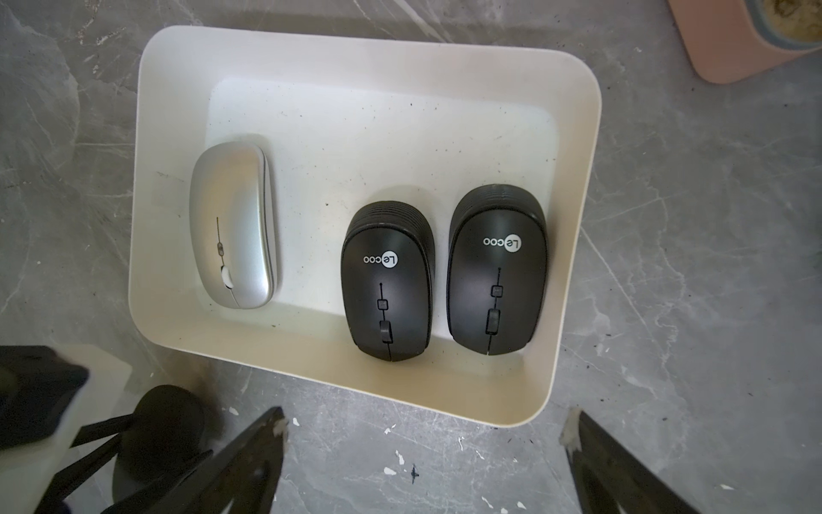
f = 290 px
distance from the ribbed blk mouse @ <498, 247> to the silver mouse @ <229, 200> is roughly 18 cm
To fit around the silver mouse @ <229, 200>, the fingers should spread 6 cm.
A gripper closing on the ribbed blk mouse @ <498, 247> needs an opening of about 6 cm.
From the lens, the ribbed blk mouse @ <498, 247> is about 16 cm away.
